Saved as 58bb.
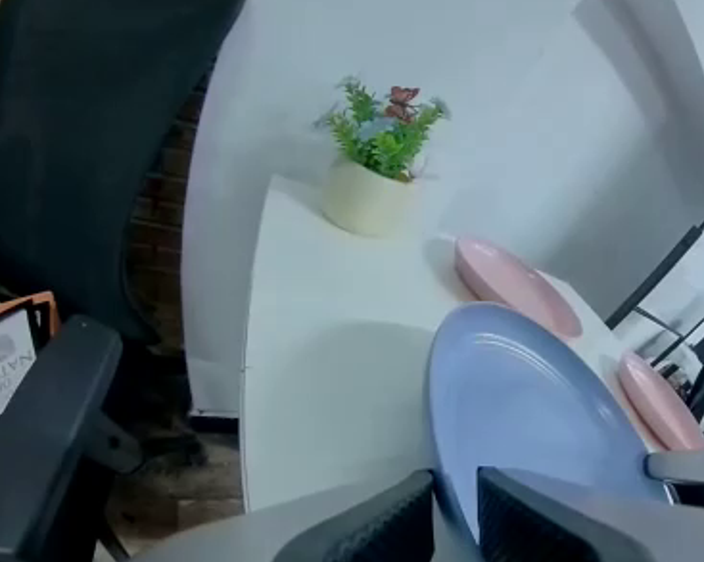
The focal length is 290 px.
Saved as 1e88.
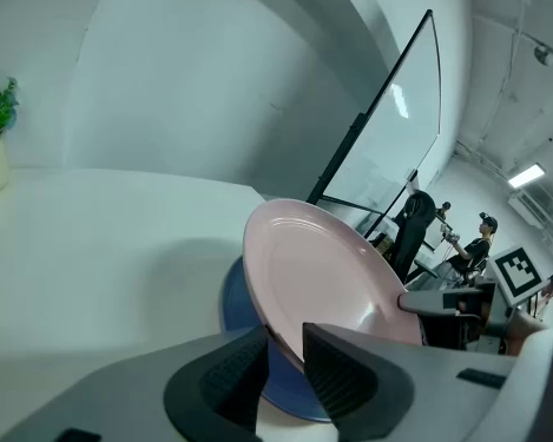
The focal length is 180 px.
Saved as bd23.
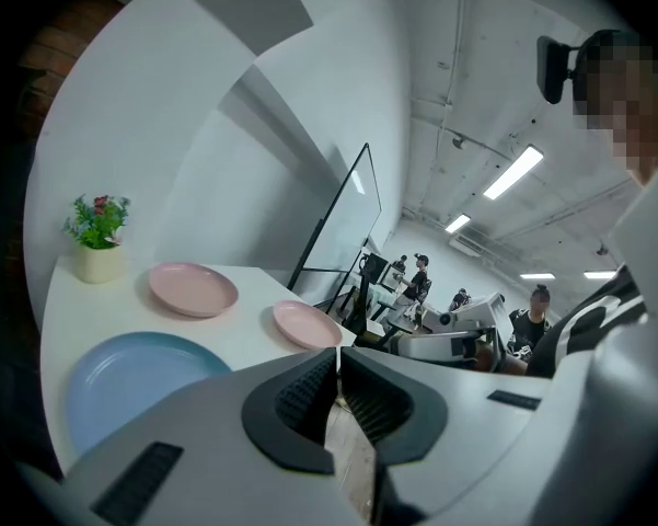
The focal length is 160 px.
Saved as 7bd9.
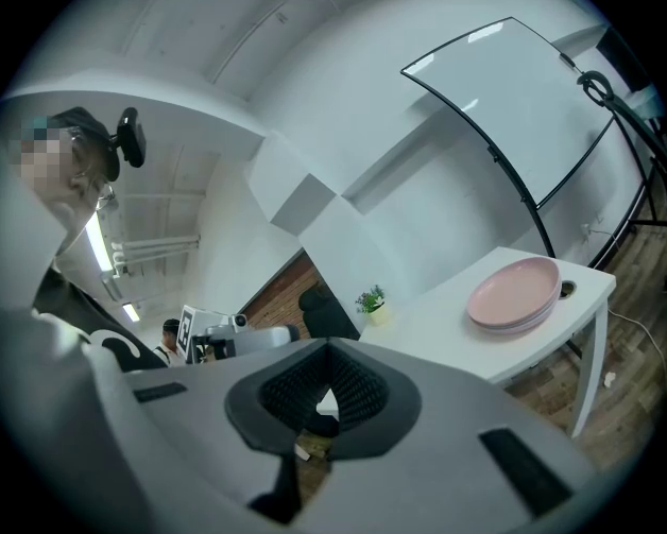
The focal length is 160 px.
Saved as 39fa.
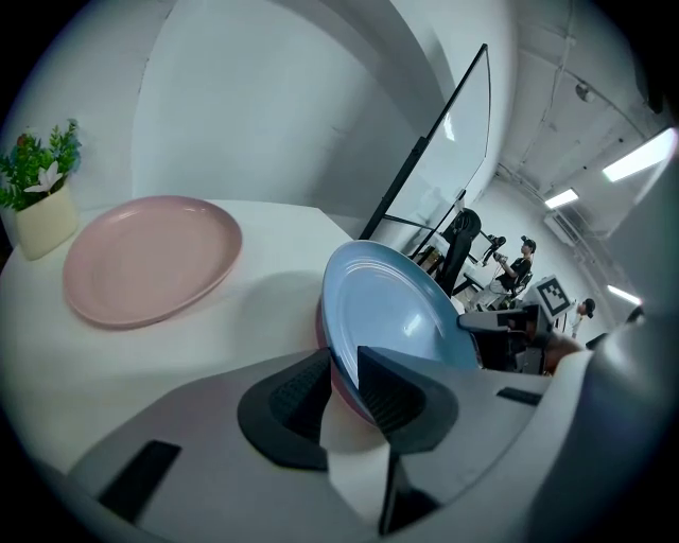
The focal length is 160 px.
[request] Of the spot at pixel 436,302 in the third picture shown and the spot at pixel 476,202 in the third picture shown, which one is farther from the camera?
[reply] the spot at pixel 436,302 in the third picture shown
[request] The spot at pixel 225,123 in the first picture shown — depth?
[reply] around 40.7 centimetres
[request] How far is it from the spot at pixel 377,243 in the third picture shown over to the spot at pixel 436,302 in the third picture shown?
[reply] around 261.7 centimetres
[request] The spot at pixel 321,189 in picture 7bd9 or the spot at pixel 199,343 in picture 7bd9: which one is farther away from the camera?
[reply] the spot at pixel 321,189 in picture 7bd9
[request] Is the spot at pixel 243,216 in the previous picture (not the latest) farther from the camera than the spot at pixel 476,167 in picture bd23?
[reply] no
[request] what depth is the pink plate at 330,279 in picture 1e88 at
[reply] around 18.5 centimetres
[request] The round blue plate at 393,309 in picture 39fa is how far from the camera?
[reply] around 18.9 centimetres
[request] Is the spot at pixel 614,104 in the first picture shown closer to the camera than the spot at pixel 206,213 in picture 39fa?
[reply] no
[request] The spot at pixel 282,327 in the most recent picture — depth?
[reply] around 18.0 centimetres
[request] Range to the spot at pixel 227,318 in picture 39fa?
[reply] around 15.3 centimetres
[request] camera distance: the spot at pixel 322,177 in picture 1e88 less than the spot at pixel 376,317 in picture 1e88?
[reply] no
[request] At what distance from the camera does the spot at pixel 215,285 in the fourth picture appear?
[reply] around 199.0 centimetres
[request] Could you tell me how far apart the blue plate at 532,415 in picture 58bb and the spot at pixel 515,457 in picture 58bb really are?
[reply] around 4.0 centimetres
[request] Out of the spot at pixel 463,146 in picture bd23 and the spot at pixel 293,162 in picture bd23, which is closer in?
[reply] the spot at pixel 293,162 in picture bd23
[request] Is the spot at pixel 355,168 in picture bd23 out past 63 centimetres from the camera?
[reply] yes
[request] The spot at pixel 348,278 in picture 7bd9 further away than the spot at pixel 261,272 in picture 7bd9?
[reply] no
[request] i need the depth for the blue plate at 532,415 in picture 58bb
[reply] around 14.6 centimetres
